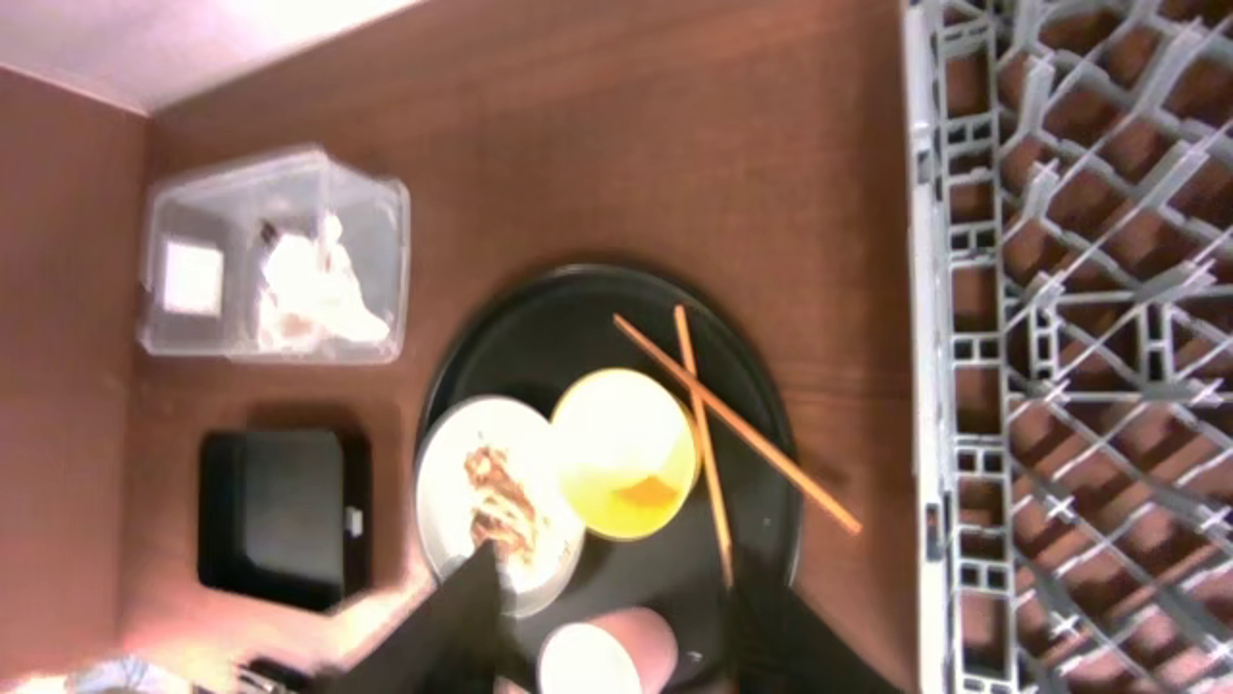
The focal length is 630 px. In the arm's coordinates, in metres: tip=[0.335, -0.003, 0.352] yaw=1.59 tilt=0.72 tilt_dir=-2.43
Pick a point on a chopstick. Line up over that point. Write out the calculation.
Chopstick: pixel (756, 440)
Going straight down, the gripper lands at: (883, 447)
Error right in the picture ≈ -0.083 m
Error up in the picture ≈ 0.004 m
Picture right, in the arm's axes = (cos(yaw), sin(yaw)) = (cos(1.59), sin(1.59)) = (-0.019, 1.000)
Picture up, in the arm's axes = (-sin(yaw), cos(yaw)) = (-1.000, -0.019)
Move = error right * picture right + error up * picture up = -0.083 * (-0.019, 1.000) + 0.004 * (-1.000, -0.019) = (-0.002, -0.083) m
Goal = tip + move = (0.335, -0.003) + (-0.002, -0.083) = (0.333, -0.086) m
Distance to move = sqrt((-0.002)^2 + (-0.083)^2) = 0.083 m
Already lined up (within 0.02 m)? 0.083 >= 0.02, so no
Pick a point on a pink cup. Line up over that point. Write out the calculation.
Pink cup: pixel (609, 654)
Going straight down, the gripper lands at: (883, 447)
Error right in the picture ≈ -0.165 m
Error up in the picture ≈ -0.137 m
Picture right, in the arm's axes = (cos(yaw), sin(yaw)) = (cos(1.59), sin(1.59)) = (-0.019, 1.000)
Picture up, in the arm's axes = (-sin(yaw), cos(yaw)) = (-1.000, -0.019)
Move = error right * picture right + error up * picture up = -0.165 * (-0.019, 1.000) + (-0.137) * (-1.000, -0.019) = (0.140, -0.162) m
Goal = tip + move = (0.335, -0.003) + (0.140, -0.162) = (0.475, -0.165) m
Distance to move = sqrt(0.140^2 + (-0.162)^2) = 0.214 m
Already lined up (within 0.02 m)? 0.214 >= 0.02, so no
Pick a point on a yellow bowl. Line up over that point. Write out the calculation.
Yellow bowl: pixel (623, 425)
Going straight down, the gripper lands at: (883, 447)
Error right in the picture ≈ -0.186 m
Error up in the picture ≈ 0.013 m
Picture right, in the arm's axes = (cos(yaw), sin(yaw)) = (cos(1.59), sin(1.59)) = (-0.019, 1.000)
Picture up, in the arm's axes = (-sin(yaw), cos(yaw)) = (-1.000, -0.019)
Move = error right * picture right + error up * picture up = -0.186 * (-0.019, 1.000) + 0.013 * (-1.000, -0.019) = (-0.009, -0.186) m
Goal = tip + move = (0.335, -0.003) + (-0.009, -0.186) = (0.326, -0.189) m
Distance to move = sqrt((-0.009)^2 + (-0.186)^2) = 0.186 m
Already lined up (within 0.02 m)? 0.186 >= 0.02, so no
